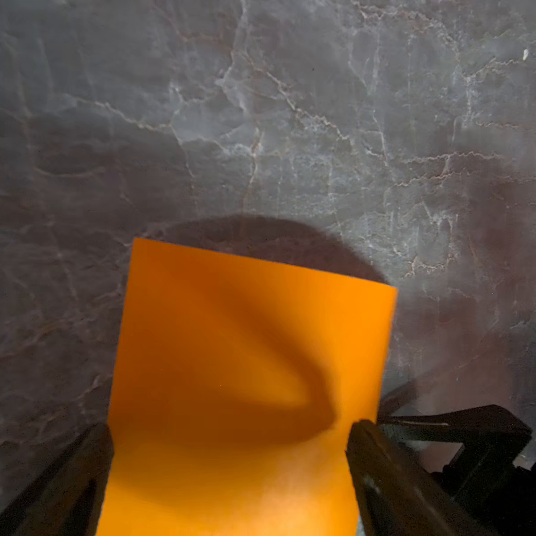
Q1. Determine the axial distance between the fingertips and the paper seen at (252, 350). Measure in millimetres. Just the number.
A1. 26

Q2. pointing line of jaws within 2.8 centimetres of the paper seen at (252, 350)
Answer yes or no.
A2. Yes

